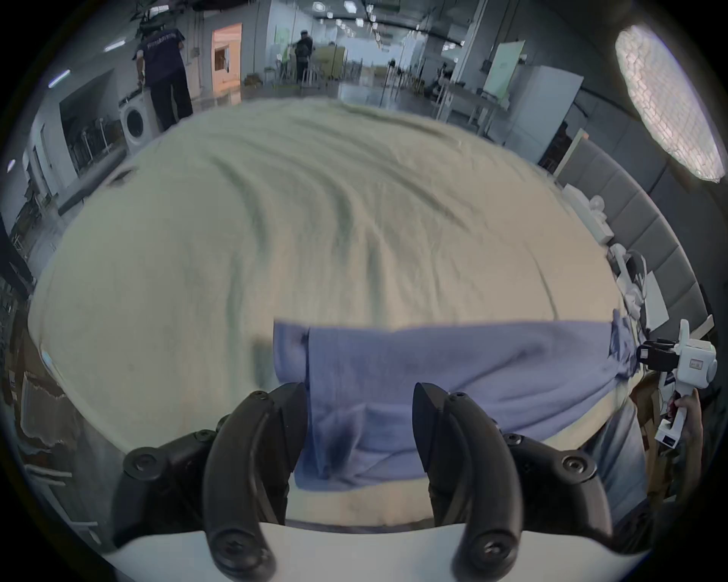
the spot at column 322, row 285 distance from viewpoint ... 0.20 meters
the spot at column 261, row 168 behind the spot at column 315, row 249 (depth) ... 0.06 meters
the spot at column 469, row 208 → the spot at column 535, row 224 length ... 0.22 meters
the spot at column 469, row 208 distance to camera ... 0.32 meters
the spot at column 307, row 129 observed depth ... 0.39 meters
the spot at column 325, row 231 depth value ... 0.23 meters
range to the spot at column 535, row 224 ... 0.37 meters
